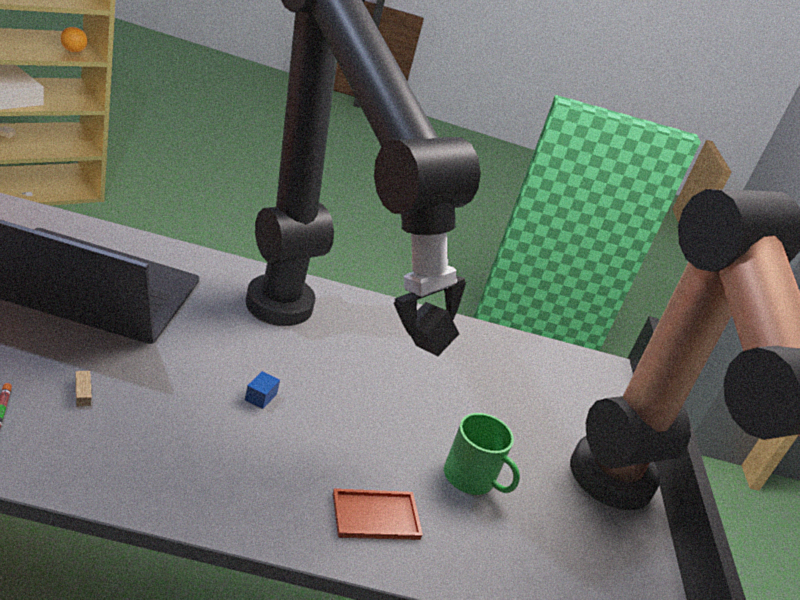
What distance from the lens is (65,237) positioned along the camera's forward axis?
4.820 feet

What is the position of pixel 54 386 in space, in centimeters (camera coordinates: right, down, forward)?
(-50.0, 12.5, 118.2)

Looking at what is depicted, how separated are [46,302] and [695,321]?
0.972 metres

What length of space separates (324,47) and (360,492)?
655 millimetres

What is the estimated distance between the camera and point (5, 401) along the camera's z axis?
1.122m

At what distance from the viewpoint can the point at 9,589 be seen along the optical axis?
5.469 ft

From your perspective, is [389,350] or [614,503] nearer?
[614,503]

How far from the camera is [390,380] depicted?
54.49 inches

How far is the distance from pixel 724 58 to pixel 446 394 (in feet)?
11.017

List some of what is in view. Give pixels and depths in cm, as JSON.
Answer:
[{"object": "tray", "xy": [376, 514], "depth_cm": 113.1}, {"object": "mug", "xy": [477, 462], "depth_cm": 117.7}]

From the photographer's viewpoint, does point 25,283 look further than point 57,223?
No

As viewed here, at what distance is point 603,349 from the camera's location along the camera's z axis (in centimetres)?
297.6

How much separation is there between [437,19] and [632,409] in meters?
3.417

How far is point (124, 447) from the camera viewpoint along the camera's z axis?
3.679ft

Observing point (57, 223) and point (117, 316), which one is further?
point (57, 223)

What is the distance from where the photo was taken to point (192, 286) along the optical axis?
144.4 centimetres

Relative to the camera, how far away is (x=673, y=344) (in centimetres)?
113.8

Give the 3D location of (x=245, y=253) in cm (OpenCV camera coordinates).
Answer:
(-55.0, -16.6, 291.0)
